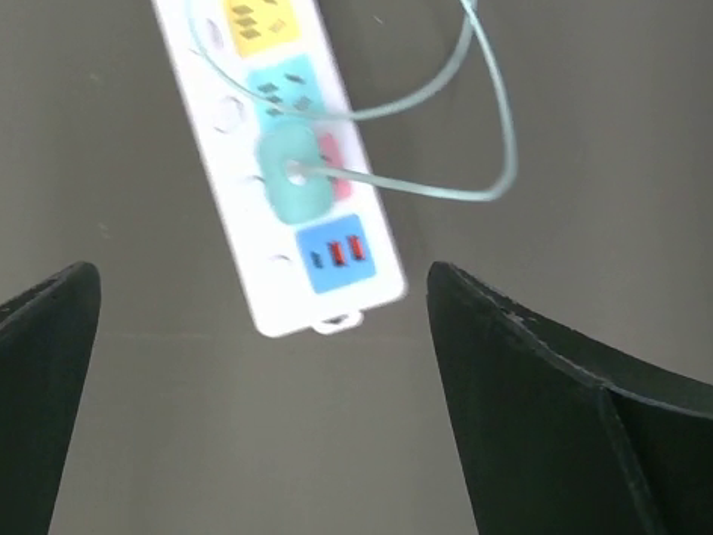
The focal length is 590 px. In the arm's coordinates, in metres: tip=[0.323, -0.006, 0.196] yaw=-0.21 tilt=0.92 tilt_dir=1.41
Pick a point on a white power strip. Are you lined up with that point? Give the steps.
White power strip: pixel (313, 274)
Going straight down, the gripper lands at: (286, 246)
Error right in the picture ~ 0.013 m
Error up in the picture ~ -0.015 m
Picture right, in the arm's axes = (cos(yaw), sin(yaw)) = (cos(-0.21), sin(-0.21)) = (0.978, -0.208)
Picture up, in the arm's axes = (-sin(yaw), cos(yaw)) = (0.208, 0.978)
Move = error right * picture right + error up * picture up = 0.013 * (0.978, -0.208) + (-0.015) * (0.208, 0.978) = (0.010, -0.017) m
Target = tip + move = (0.323, -0.006) + (0.010, -0.017) = (0.333, -0.023) m
Length of the move = sqrt(0.010**2 + (-0.017)**2) = 0.01972 m
Lined up (within 0.02 m)? 0.01972 < 0.02, so yes
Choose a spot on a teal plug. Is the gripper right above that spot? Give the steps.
Teal plug: pixel (299, 198)
Going straight down, the gripper lands at: (286, 246)
Error right in the picture ~ 0.006 m
Error up in the picture ~ 0.024 m
Picture right, in the arm's axes = (cos(yaw), sin(yaw)) = (cos(-0.21), sin(-0.21)) = (0.978, -0.208)
Picture up, in the arm's axes = (-sin(yaw), cos(yaw)) = (0.208, 0.978)
Move = error right * picture right + error up * picture up = 0.006 * (0.978, -0.208) + 0.024 * (0.208, 0.978) = (0.011, 0.022) m
Target = tip + move = (0.323, -0.006) + (0.011, 0.022) = (0.334, 0.016) m
Length of the move = sqrt(0.011**2 + 0.022**2) = 0.025 m
Lined up (within 0.02 m)? 0.025 >= 0.02, so no
